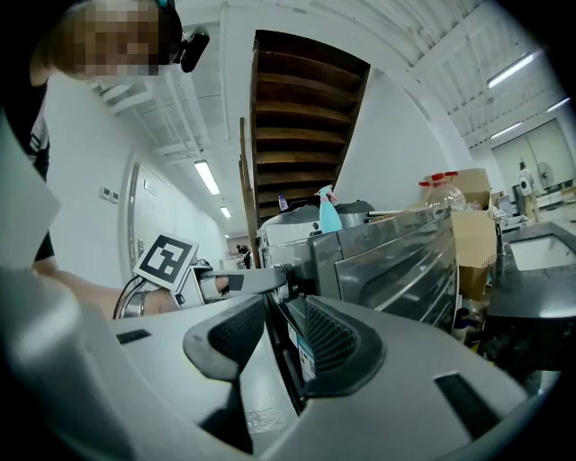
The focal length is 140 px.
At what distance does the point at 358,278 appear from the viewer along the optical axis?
136mm

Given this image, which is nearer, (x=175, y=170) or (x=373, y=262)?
(x=373, y=262)

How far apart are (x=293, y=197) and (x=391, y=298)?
6.391 ft

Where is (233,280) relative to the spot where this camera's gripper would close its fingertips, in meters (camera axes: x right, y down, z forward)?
(-0.058, 0.008, 0.045)

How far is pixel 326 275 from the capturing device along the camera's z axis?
5.02 inches

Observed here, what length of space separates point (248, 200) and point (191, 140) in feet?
3.842

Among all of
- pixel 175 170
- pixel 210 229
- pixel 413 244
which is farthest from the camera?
pixel 210 229

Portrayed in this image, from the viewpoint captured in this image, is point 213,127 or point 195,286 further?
point 213,127

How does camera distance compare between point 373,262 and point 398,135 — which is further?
point 398,135

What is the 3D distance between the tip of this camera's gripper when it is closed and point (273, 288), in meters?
0.068

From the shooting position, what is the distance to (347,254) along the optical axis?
0.136 metres

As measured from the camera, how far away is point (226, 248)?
3.965 metres

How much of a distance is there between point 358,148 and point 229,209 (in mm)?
3354

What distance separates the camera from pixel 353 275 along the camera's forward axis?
0.134 meters

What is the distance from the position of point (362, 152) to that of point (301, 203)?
1.171m

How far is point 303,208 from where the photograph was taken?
3.288ft

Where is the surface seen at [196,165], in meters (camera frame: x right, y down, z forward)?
(-1.410, -0.996, 1.760)

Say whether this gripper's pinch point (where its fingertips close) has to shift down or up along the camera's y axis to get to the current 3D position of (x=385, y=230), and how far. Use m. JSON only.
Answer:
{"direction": "up", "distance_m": 0.052}

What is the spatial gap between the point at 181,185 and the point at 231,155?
3.822ft

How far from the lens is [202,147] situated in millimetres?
1546

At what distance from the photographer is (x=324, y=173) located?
192.2cm

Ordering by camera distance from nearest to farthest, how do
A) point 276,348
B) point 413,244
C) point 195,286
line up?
point 195,286
point 413,244
point 276,348

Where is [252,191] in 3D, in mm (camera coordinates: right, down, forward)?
(-555, -601, 2058)

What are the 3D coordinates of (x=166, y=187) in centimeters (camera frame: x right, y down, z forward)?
(-187.9, -65.1, 165.5)

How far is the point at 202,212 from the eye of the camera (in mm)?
3223

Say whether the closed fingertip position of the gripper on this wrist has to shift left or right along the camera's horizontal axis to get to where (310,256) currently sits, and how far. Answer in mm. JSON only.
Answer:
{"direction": "right", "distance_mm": 29}

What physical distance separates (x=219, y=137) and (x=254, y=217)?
127.0cm
